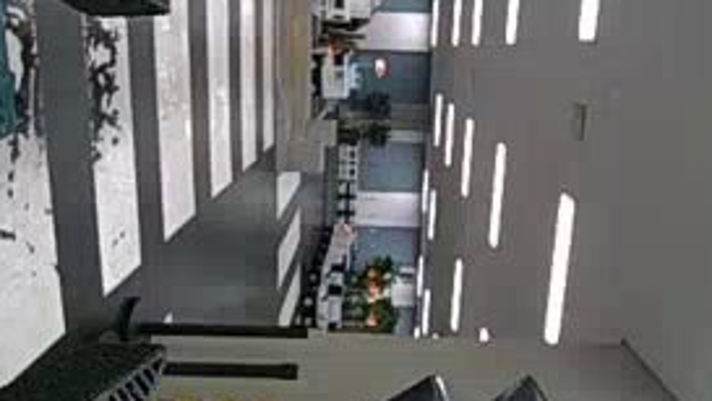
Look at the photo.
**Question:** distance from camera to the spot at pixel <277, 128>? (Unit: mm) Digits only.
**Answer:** 6698

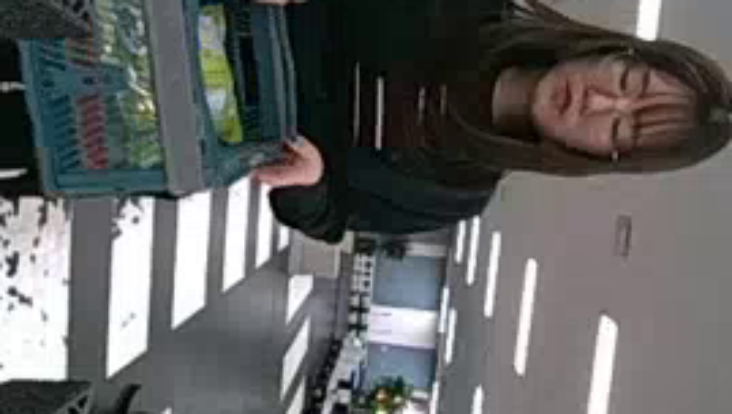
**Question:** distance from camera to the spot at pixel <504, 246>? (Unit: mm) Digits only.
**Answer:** 8052

